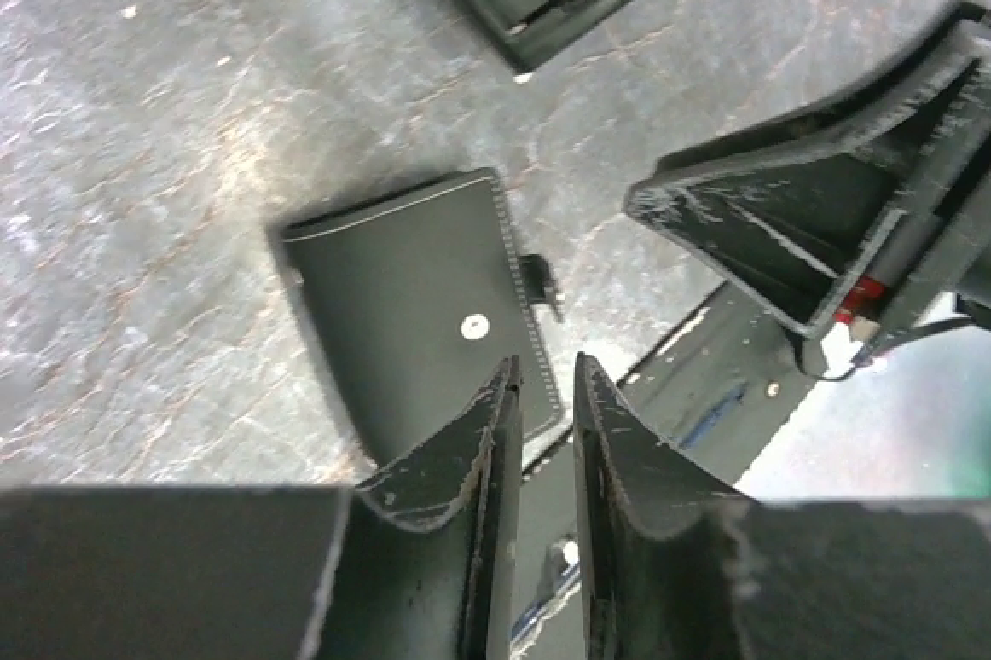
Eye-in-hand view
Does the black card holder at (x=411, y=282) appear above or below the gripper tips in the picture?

above

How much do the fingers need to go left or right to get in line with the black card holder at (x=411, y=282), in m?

0.05m left

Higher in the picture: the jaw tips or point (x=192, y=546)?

the jaw tips

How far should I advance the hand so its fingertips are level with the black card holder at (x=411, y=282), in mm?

71mm

